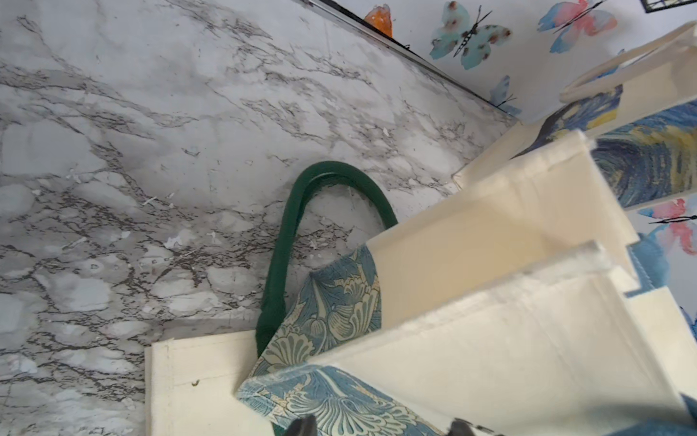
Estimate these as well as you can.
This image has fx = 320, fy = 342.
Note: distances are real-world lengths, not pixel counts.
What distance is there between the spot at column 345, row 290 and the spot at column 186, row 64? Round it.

25 centimetres

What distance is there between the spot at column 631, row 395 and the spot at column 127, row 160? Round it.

33 centimetres

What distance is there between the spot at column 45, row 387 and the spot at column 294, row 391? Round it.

15 centimetres

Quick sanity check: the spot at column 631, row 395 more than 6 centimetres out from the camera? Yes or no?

yes

